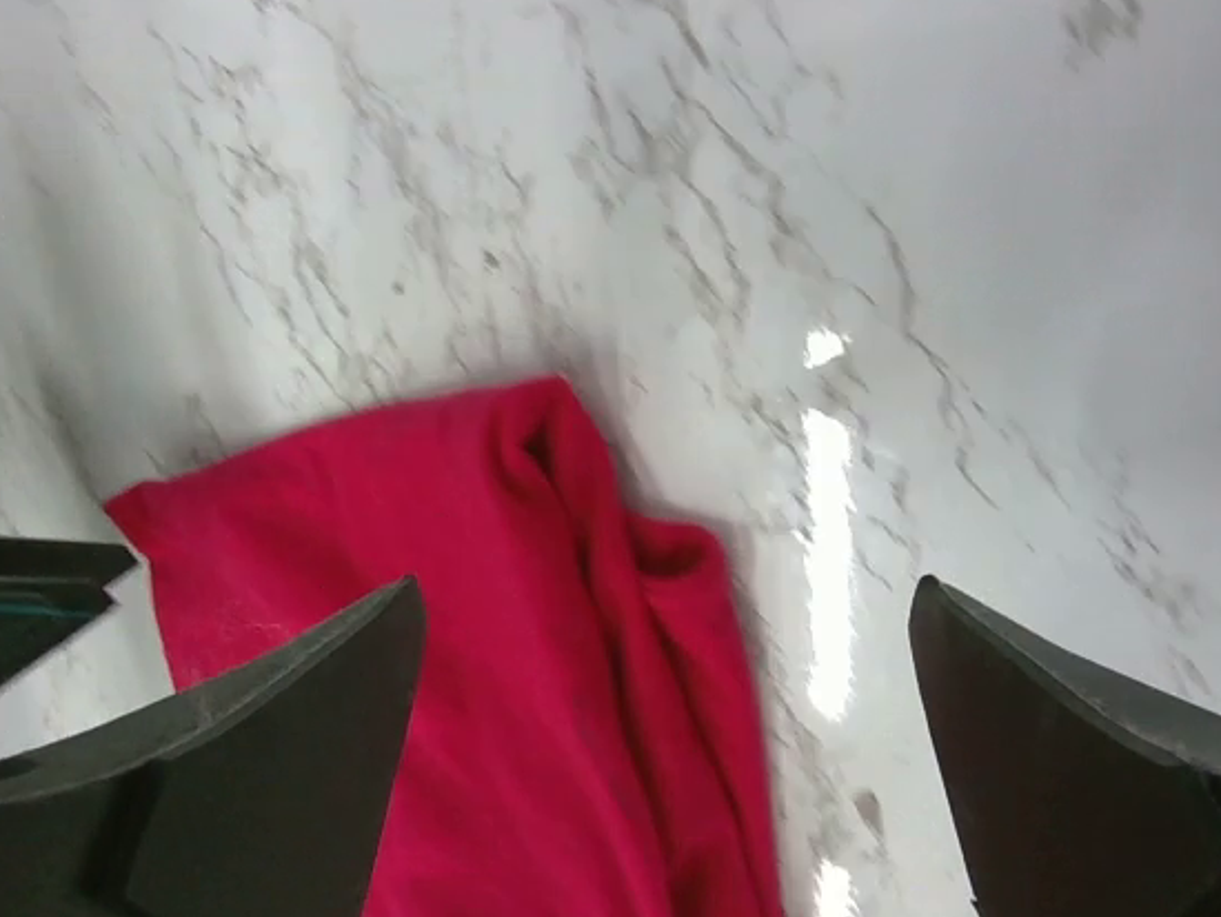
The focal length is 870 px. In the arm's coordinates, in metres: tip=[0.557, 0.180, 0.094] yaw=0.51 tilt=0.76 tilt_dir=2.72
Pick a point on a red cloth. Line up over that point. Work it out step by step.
Red cloth: at (578, 847)
Where the gripper would land: (816, 494)
Offset right in the image ≈ -0.062 m
Offset up in the image ≈ -0.112 m
Image right, in the arm's axes = (cos(yaw), sin(yaw)) = (cos(0.51), sin(0.51)) = (0.873, 0.488)
Image up, in the arm's axes = (-sin(yaw), cos(yaw)) = (-0.488, 0.873)
Move = offset right × image right + offset up × image up = -0.062 × (0.873, 0.488) + (-0.112) × (-0.488, 0.873) = (0.001, -0.128) m
Target = tip + move = (0.557, 0.180) + (0.001, -0.128) = (0.558, 0.052) m
Length of the move = √(0.001² + (-0.128)²) = 0.128 m
Lined up already (within 0.02 m)? 0.128 ≥ 0.02, so no
